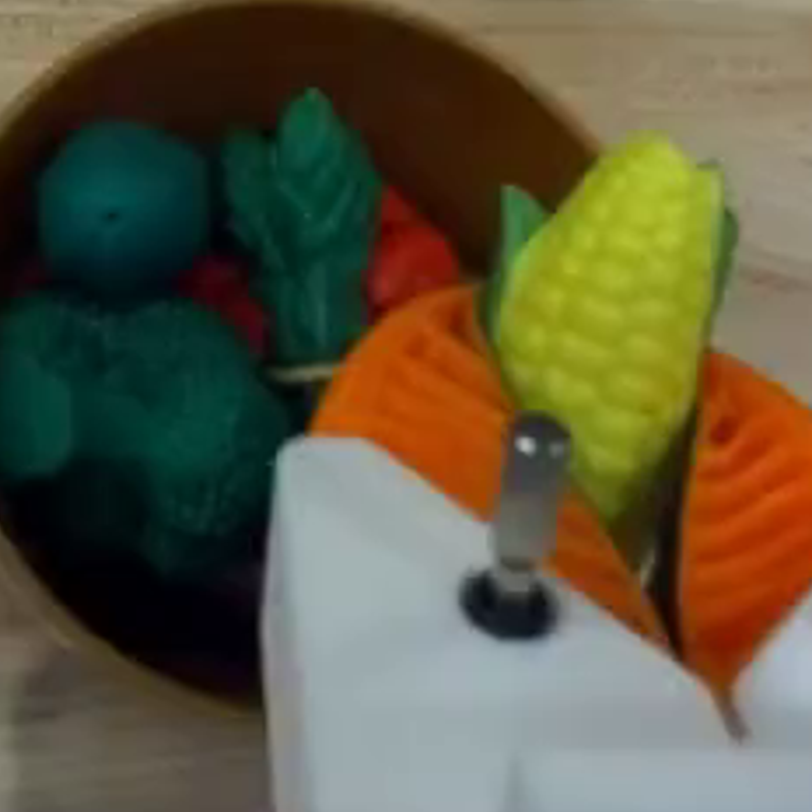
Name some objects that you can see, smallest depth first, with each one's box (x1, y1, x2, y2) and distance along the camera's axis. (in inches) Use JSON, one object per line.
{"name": "dark green ball", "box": [38, 122, 210, 301], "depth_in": 8.4}
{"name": "green leafy toy vegetable", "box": [220, 91, 382, 364], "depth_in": 9.6}
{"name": "red toy vegetable", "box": [182, 256, 270, 360], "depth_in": 10.3}
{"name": "red toy vegetable", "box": [364, 189, 462, 315], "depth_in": 10.7}

